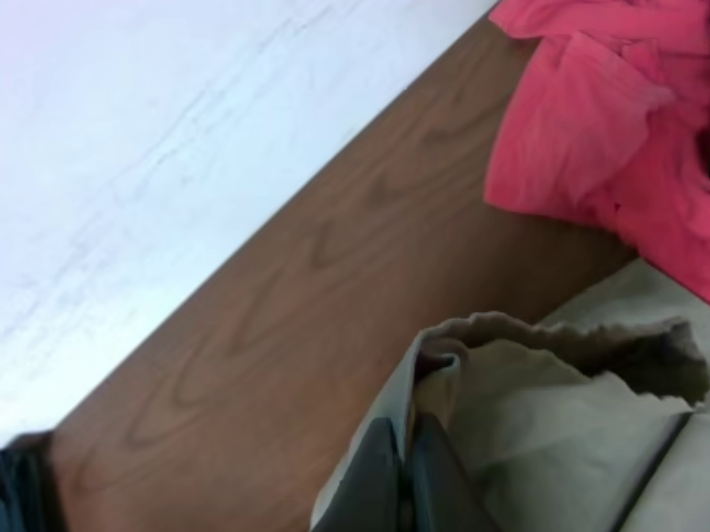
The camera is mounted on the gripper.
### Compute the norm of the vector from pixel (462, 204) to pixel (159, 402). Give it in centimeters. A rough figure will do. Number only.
42

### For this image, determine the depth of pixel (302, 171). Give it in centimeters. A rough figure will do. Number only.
55

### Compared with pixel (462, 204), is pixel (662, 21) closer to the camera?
yes

